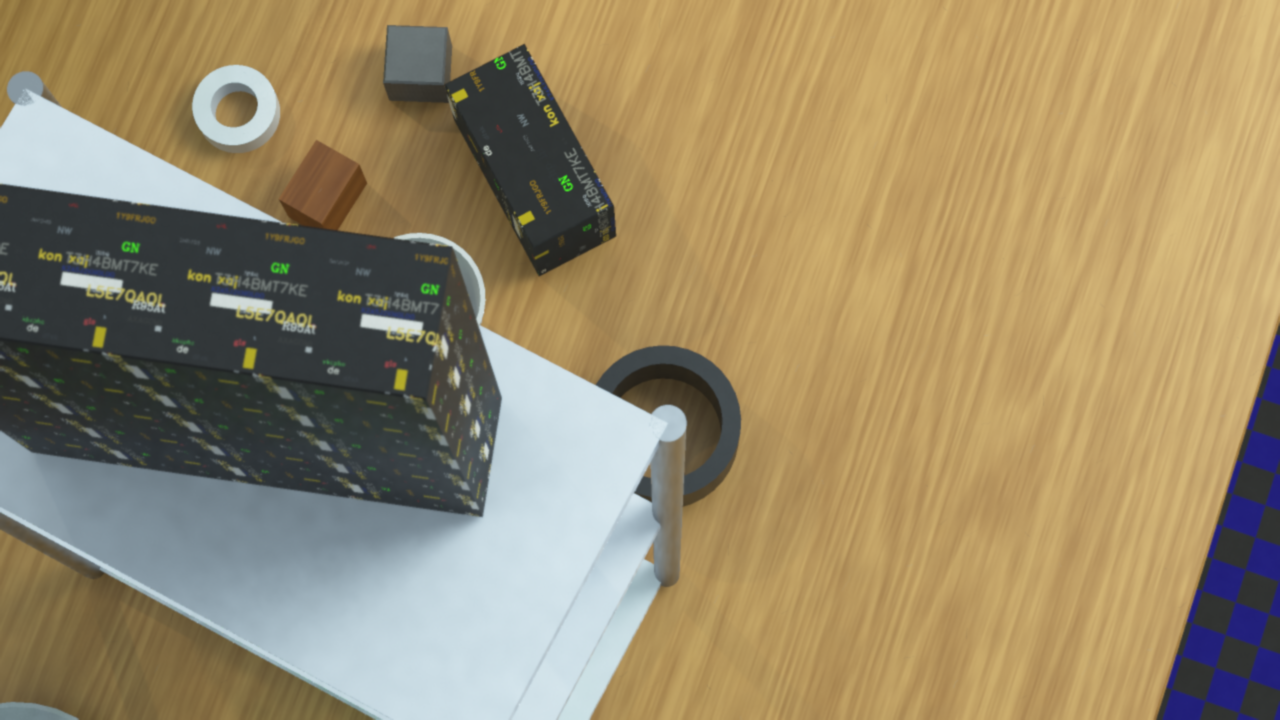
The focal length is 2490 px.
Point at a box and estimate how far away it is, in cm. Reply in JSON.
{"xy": [532, 159], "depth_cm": 161.0}
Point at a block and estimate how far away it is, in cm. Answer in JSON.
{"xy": [323, 188], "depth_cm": 164.2}
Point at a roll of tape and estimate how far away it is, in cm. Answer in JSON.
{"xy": [227, 85], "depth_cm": 168.8}
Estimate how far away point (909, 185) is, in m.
1.69
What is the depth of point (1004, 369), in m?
1.66
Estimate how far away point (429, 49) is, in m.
1.67
